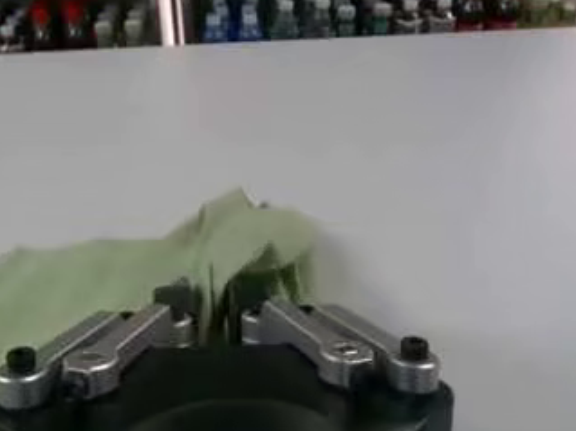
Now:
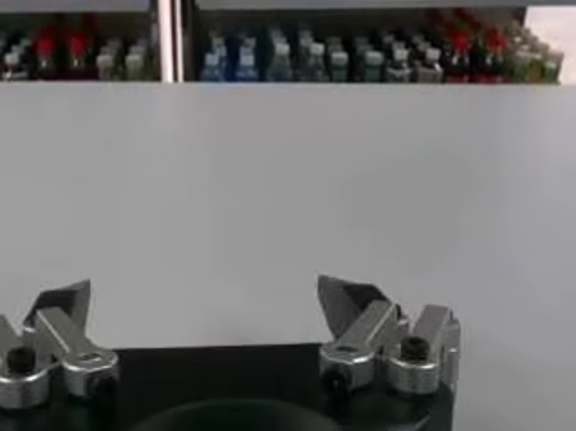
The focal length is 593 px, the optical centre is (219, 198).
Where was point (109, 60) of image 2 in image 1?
[107, 26]
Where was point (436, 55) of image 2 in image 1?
[447, 2]
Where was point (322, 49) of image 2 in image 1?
[328, 3]
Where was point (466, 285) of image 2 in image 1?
[504, 253]
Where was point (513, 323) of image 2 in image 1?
[560, 294]
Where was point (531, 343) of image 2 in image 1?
out of view
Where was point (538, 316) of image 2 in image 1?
out of view
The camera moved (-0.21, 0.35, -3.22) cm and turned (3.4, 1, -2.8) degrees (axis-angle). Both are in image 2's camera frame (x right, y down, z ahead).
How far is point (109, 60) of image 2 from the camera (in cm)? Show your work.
Match in image 1: (107, 26)
Lens distortion: small
Corrected for the turn = (107, 26) rotated by (-3.4, -1, 2.8) degrees = (106, 58)
Shift in x = 106 - 109 = -3 px, too small to triangulate
Depth ≈ 135.2 cm
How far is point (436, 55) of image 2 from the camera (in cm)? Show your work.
Match in image 1: (447, 2)
Lens distortion: small
Corrected for the turn = (447, 2) rotated by (-3.4, -1, 2.8) degrees = (440, 52)
Shift in x = 440 - 436 = 4 px, too small to triangulate
Depth ≈ 131.6 cm
